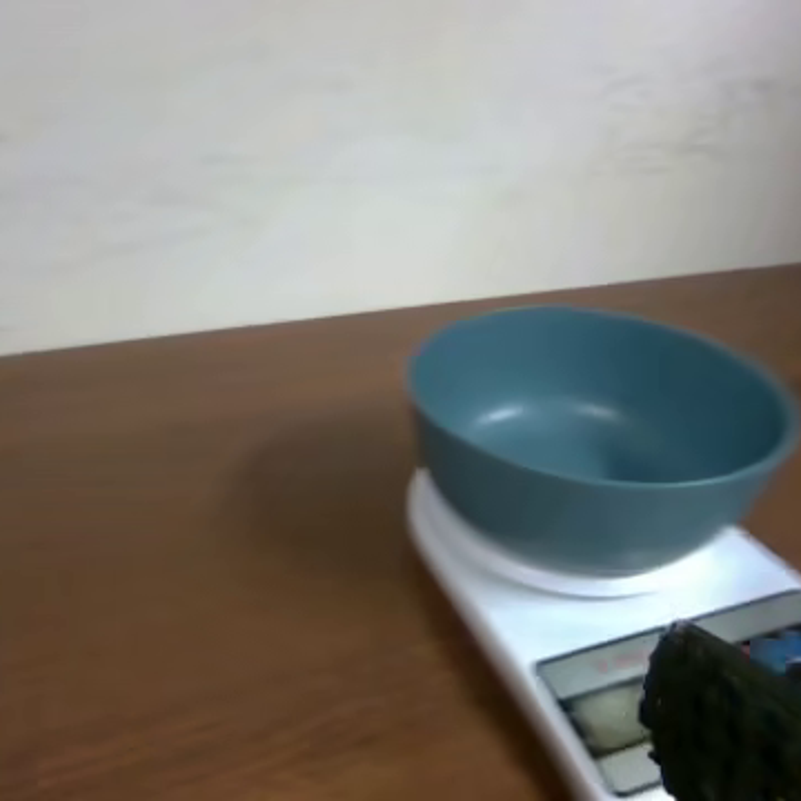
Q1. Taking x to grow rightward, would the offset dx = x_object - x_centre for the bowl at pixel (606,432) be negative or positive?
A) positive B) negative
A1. A

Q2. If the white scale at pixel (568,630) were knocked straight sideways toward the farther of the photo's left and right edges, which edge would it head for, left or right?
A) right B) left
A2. B

